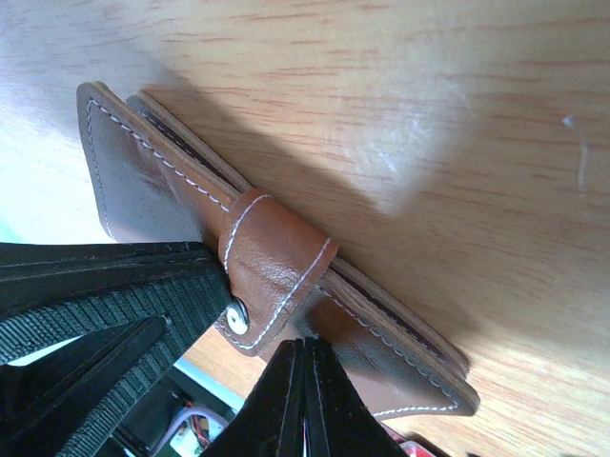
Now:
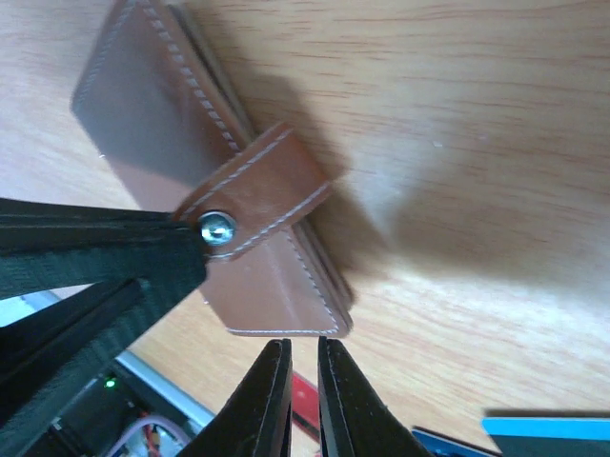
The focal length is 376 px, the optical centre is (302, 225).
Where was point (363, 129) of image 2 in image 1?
[367, 119]
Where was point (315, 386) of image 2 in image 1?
hidden
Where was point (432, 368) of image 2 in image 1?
[489, 404]
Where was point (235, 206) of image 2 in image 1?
moved
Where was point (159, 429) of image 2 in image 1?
[206, 417]
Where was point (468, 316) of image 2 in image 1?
[539, 357]
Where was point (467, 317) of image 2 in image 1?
[538, 358]
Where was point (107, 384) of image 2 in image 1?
hidden
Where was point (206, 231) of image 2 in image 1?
moved
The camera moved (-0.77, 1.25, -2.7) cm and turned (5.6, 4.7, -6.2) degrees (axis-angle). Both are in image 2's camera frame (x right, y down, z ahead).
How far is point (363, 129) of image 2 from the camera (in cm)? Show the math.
Match in image 1: (367, 119)
Lens distortion: small
With the camera's turn undone = (367, 119) rotated by (-5.6, -4.7, 6.2) degrees = (343, 164)
Parallax in y = 164 − 129 = 35 px
Pixels from centre = 164 − 225 = -61 px
Depth = (focal length × move down − pixels from centre × move ahead) ÷ parallax = (376 × 1.25 − (-61) × (-2.7)) ÷ 35 = (470 − 164.7) ÷ 35 = 305.3 ÷ 35 = 8.7 cm
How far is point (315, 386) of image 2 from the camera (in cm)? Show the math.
Match in image 1: hidden, so can't triangulate
Estimated depth ≈ 16.9 cm
